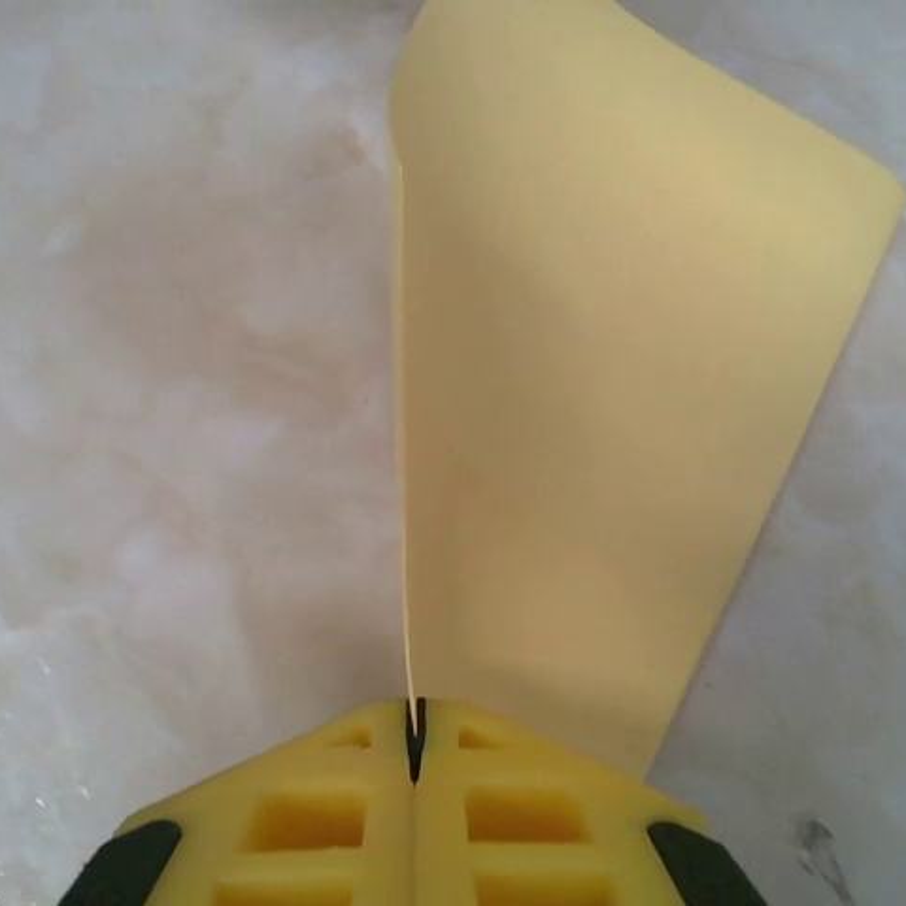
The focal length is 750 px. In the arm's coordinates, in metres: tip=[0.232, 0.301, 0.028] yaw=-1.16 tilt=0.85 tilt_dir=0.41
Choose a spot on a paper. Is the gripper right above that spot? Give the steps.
Paper: pixel (637, 250)
Where the gripper would land: (416, 746)
Error right in the image ≈ 0.043 m
Error up in the image ≈ 0.088 m
Image right, in the arm's axes = (cos(yaw), sin(yaw)) = (cos(-1.16), sin(-1.16)) = (0.399, -0.917)
Image up, in the arm's axes = (-sin(yaw), cos(yaw)) = (0.917, 0.399)
Move = error right × image right + error up × image up = 0.043 × (0.399, -0.917) + 0.088 × (0.917, 0.399) = (0.098, -0.004) m
New position = tip + move = (0.232, 0.301) + (0.098, -0.004) = (0.330, 0.297) m
Distance to move = √(0.098² + (-0.004)²) = 0.098 m
Lined up (within 0.02 m)? 0.098 ≥ 0.02, so no
